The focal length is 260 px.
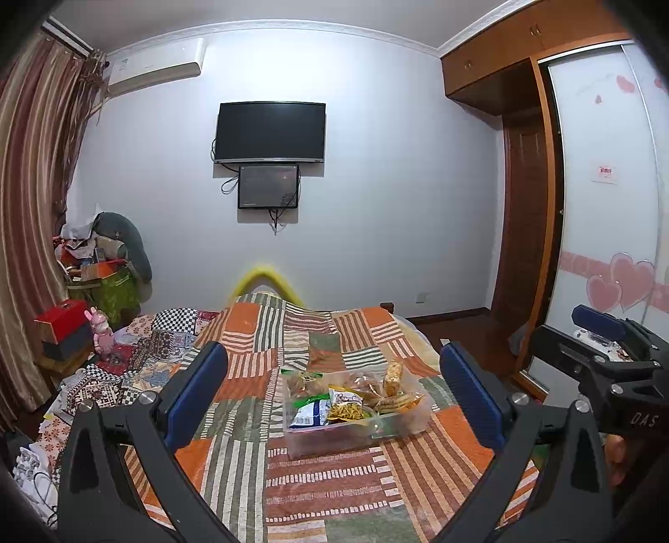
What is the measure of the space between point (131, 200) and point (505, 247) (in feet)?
10.317

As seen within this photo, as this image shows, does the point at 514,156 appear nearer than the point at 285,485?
No

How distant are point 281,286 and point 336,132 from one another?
1.162 metres

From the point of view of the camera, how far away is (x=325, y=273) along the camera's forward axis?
1855 mm

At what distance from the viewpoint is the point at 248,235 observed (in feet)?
5.464

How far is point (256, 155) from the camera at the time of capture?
1.481 metres

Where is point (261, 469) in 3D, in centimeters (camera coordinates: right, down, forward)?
(-12.4, 33.1, 31.8)

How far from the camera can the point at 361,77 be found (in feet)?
5.047

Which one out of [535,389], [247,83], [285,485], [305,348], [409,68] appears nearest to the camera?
[285,485]

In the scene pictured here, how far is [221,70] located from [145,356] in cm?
187.9

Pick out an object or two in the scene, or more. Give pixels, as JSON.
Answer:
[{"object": "patchwork bedspread", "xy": [335, 493]}, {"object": "wardrobe", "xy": [606, 176]}]

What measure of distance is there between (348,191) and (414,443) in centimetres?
162.9

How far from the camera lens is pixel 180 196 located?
4.866 ft

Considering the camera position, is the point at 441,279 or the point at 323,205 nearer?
the point at 323,205

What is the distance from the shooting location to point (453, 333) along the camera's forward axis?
77.53 inches

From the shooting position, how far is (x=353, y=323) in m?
0.961

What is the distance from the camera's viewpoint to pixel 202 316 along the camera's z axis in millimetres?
1073

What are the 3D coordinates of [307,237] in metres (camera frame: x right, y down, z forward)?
(-0.197, -0.227, 1.760)
